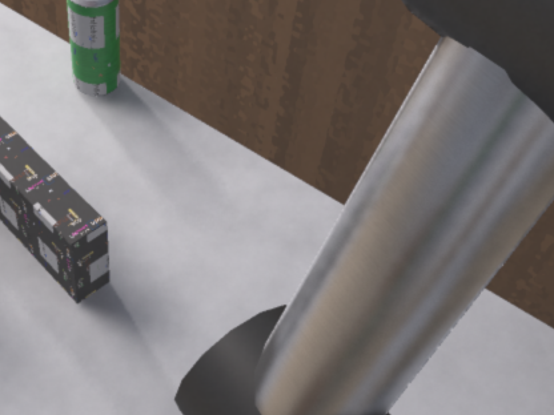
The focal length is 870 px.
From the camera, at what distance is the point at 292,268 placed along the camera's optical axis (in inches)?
33.06

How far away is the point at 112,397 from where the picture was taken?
735mm

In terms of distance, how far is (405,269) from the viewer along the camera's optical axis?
1.343 ft

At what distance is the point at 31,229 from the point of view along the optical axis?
0.768 m

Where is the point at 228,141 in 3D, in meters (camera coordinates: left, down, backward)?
(0.052, -0.071, -0.928)

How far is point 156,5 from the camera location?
55.88 inches

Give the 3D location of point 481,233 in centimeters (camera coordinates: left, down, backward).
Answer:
(-8.8, 1.1, -39.0)

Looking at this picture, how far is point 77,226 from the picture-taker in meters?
0.721

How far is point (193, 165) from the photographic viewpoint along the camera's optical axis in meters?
0.902

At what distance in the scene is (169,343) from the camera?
2.536 feet

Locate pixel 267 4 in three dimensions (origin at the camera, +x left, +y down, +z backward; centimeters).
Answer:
(1.5, -29.9, -127.7)

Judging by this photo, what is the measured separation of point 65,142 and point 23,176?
0.520 ft

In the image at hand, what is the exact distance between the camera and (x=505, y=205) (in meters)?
0.380
